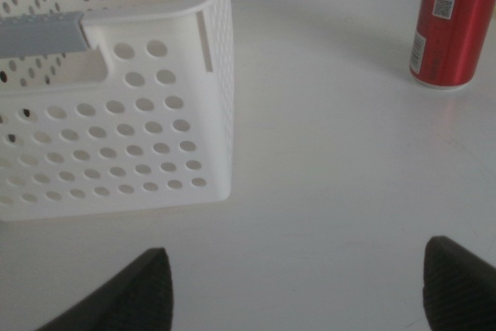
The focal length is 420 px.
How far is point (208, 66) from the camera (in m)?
0.226
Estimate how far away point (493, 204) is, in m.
0.276
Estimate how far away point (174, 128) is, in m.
0.241
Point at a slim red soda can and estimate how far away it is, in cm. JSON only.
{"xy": [455, 19], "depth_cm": 32.5}
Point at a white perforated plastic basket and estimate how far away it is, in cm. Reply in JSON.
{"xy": [114, 111], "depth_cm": 23.2}
